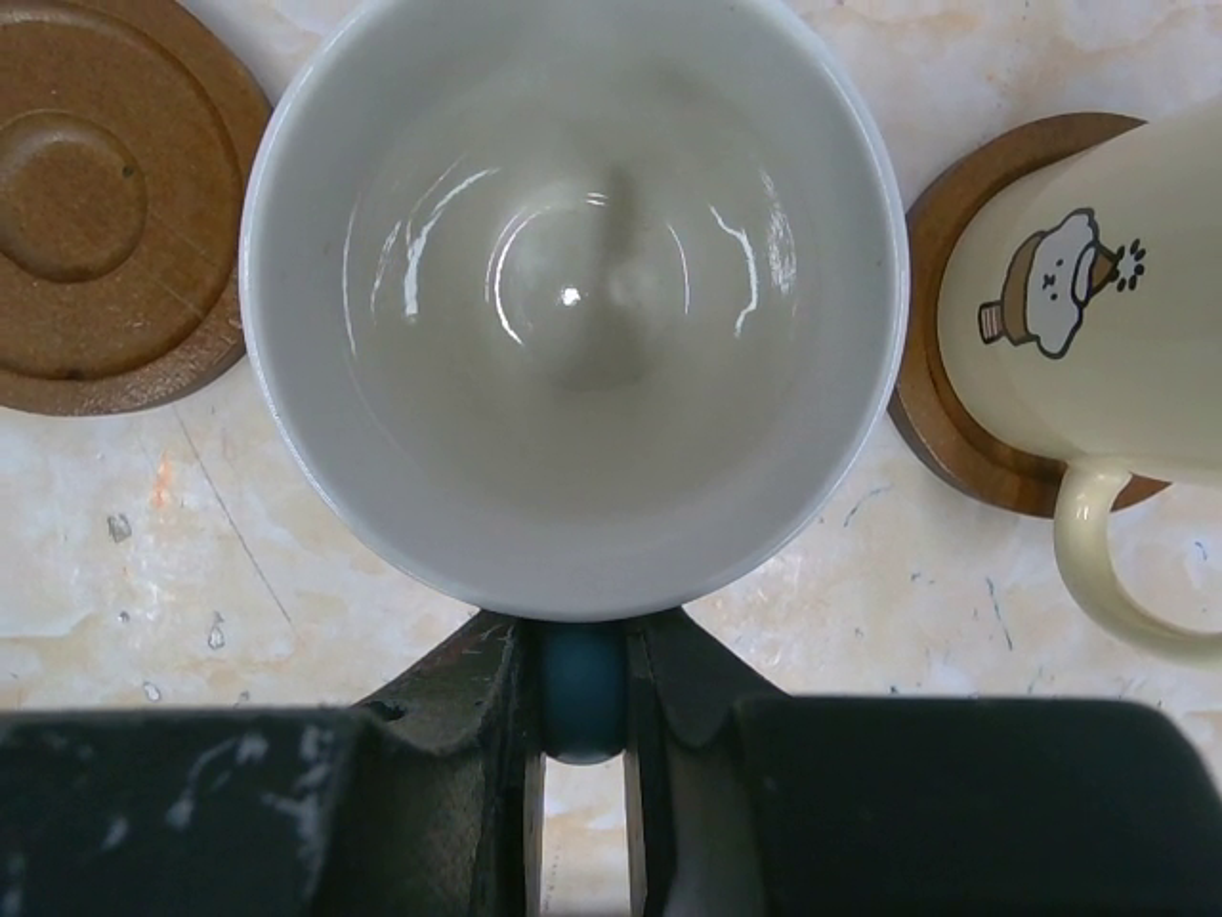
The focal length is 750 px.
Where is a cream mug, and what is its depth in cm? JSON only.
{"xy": [1098, 287], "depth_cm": 14.2}
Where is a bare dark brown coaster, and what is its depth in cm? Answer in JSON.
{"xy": [96, 211], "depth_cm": 18.6}
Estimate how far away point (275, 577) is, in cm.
20.6
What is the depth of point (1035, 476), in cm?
20.8
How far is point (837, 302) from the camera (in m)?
0.106
